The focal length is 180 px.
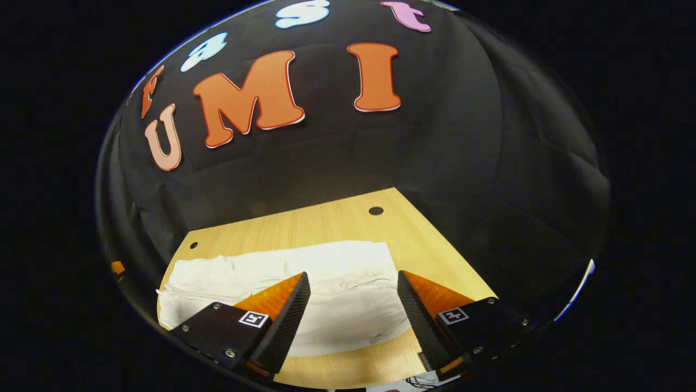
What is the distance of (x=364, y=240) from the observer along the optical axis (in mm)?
489

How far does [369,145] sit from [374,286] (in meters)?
0.47

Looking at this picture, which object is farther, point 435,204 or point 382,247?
point 435,204

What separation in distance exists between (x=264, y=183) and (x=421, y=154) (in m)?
0.60

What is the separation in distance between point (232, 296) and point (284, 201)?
42.4 cm

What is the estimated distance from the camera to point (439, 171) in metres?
0.69

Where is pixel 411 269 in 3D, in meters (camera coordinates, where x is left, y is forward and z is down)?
(-0.152, 0.374, 0.192)

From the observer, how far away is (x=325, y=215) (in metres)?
0.62

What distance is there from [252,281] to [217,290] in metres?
0.12

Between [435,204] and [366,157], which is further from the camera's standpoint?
[435,204]

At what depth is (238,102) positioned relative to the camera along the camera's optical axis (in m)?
0.34

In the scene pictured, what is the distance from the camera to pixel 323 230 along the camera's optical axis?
550mm

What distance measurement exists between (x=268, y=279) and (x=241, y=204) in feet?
1.20

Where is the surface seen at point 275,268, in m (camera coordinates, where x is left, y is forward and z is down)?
(0.194, 0.399, 0.205)

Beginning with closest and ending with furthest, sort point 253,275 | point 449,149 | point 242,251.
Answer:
point 253,275 < point 242,251 < point 449,149

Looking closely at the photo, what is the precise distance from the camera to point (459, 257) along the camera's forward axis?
1.235ft

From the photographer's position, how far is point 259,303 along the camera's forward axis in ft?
0.27

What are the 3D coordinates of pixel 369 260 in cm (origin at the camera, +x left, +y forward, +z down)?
(-5.1, 40.8, 17.0)

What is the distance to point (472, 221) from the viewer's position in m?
0.66

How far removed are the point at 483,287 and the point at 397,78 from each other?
69.1cm

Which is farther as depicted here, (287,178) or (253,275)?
(287,178)

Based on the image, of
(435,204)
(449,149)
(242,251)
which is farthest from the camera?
(435,204)

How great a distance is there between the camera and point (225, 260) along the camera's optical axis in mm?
423
